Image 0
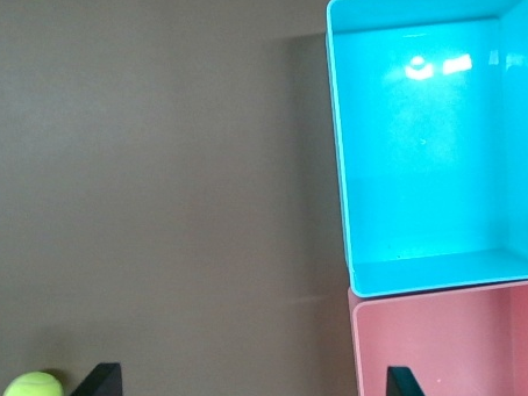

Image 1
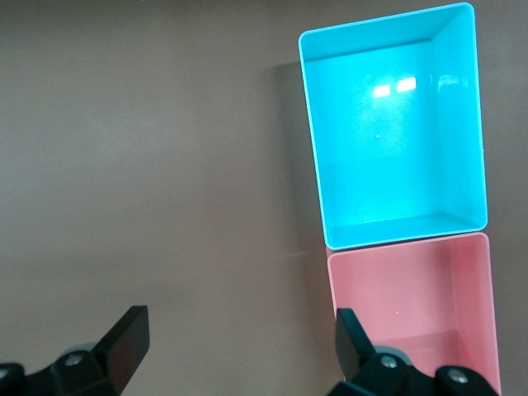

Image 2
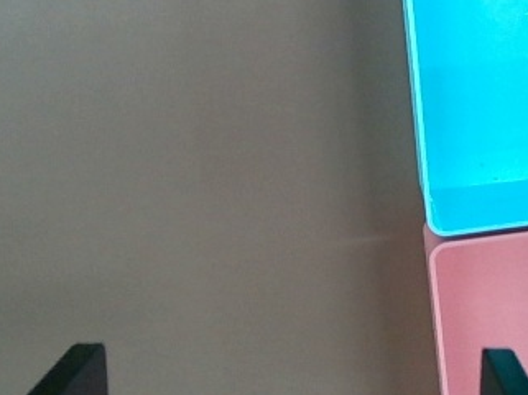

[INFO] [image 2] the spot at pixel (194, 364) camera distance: 65 cm.
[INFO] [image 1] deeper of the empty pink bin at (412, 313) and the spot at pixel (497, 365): The empty pink bin at (412, 313).
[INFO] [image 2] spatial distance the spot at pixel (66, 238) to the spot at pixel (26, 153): 9 cm.
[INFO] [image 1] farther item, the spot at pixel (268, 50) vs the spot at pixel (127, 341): The spot at pixel (268, 50).
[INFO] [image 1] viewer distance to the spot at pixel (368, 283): 58 cm.
